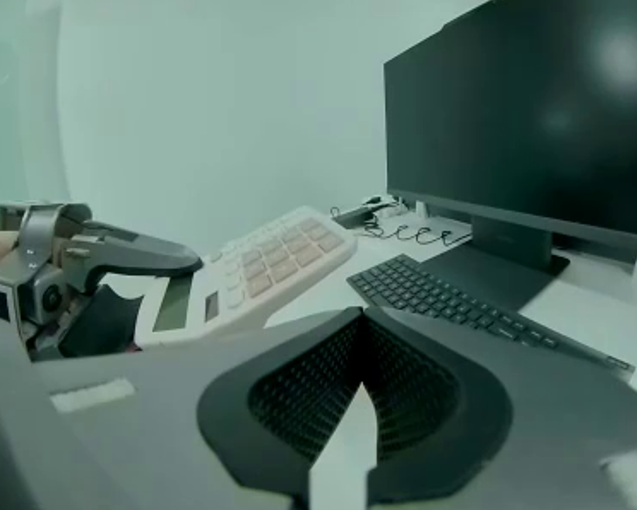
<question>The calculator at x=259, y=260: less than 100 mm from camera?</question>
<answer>No</answer>
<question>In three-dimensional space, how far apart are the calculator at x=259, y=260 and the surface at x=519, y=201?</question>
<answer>305 mm</answer>
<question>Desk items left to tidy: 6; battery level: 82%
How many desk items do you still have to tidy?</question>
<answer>6 desk items</answer>
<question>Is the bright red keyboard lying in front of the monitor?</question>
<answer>There is a keyboard in front of the monitor, but it is black, not bright red.</answer>
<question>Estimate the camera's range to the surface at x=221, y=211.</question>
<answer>1320 mm</answer>
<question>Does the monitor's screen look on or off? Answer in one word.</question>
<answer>Off</answer>
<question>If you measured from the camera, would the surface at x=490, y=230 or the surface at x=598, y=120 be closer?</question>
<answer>The surface at x=598, y=120</answer>
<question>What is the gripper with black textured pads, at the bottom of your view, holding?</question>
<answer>It isn't holding anything.</answer>
